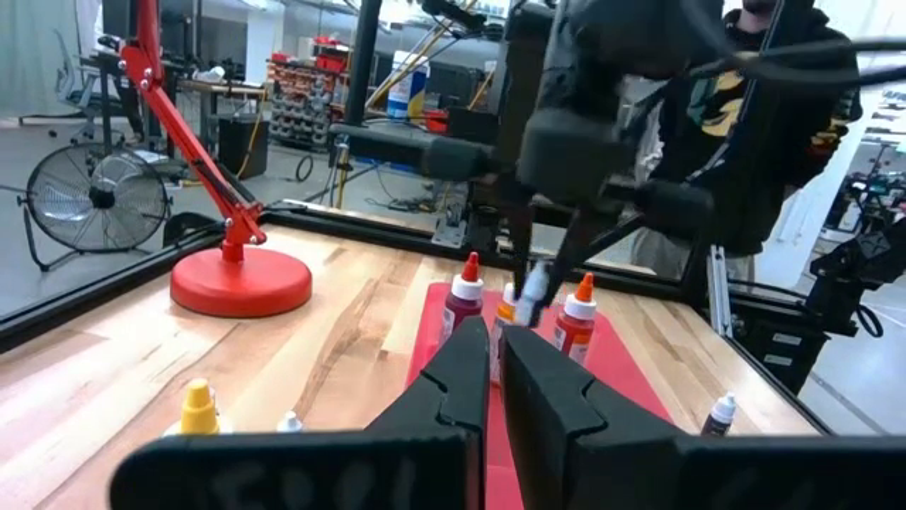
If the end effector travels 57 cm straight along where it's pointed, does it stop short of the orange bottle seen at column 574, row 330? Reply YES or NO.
NO.

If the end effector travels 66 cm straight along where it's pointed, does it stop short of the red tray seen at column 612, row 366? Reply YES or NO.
NO.

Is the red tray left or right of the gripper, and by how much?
For the red tray: 15.2 cm right.

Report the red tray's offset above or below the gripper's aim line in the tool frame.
A correction of 21.4 cm down.

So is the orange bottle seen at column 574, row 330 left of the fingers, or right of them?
It's right for the orange bottle seen at column 574, row 330.

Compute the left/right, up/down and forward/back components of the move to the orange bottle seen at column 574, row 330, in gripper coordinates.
Move 9.3 cm right, 14.4 cm down and 26.6 cm forward.

